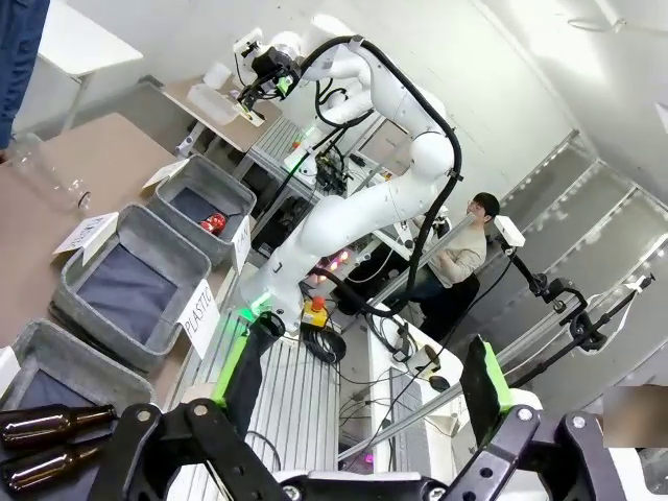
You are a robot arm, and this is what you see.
**how about the spot at x=590, y=269, is it farther than 4 m from the camera
Return JSON.**
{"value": false}

**How much more depth does the spot at x=13, y=197 have than the spot at x=72, y=453 in metres? Return JSON.**
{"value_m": 0.20}

**What is the Euclidean distance between the spot at x=13, y=197 and the spot at x=72, y=453 in metres? Return JSON.**
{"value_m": 0.53}

**Camera distance of the spot at x=442, y=62 in metres? Return JSON.**
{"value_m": 3.30}

